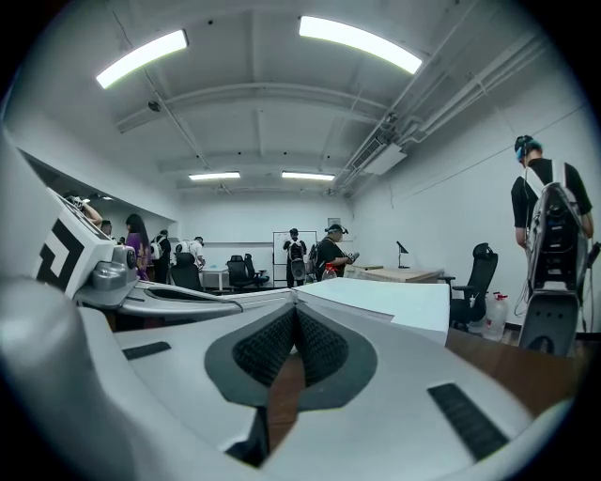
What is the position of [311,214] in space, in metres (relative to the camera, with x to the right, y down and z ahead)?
(0.389, -0.683, 4.409)

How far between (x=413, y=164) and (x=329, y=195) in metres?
2.69

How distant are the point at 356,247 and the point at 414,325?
450.8cm

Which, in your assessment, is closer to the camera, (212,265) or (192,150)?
(192,150)

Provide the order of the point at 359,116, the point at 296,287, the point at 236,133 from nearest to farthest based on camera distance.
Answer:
the point at 296,287 < the point at 359,116 < the point at 236,133

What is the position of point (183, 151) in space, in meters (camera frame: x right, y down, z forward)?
(-2.658, -1.955, 2.454)

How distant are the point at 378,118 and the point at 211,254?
5.24m

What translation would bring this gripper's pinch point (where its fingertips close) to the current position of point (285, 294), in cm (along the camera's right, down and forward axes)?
(-3.8, 14.8, 36.3)

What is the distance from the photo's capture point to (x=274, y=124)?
2259mm

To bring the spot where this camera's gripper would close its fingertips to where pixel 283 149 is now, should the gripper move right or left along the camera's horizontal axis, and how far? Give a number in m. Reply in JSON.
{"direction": "left", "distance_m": 0.354}

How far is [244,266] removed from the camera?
3699mm

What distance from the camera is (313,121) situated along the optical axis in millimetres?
2222

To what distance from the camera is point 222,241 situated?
397.6 centimetres

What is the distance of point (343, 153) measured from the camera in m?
3.08

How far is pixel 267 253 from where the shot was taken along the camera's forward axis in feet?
13.62

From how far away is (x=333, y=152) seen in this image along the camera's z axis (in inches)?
120.57

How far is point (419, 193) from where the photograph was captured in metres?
2.15

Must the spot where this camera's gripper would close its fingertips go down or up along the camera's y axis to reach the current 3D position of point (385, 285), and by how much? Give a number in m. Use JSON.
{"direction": "down", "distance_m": 0.114}

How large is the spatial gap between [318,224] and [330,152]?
6.877 feet

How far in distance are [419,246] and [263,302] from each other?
2.97 meters

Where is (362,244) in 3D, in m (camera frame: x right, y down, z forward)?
(1.912, 0.248, 4.028)

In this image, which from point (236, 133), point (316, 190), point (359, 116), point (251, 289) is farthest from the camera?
point (316, 190)

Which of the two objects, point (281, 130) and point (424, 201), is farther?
point (281, 130)

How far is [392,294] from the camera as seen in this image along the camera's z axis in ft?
1.08

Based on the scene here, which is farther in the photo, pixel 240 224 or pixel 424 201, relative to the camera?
pixel 240 224

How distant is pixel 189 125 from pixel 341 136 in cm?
304.8

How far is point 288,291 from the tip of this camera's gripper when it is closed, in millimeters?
397
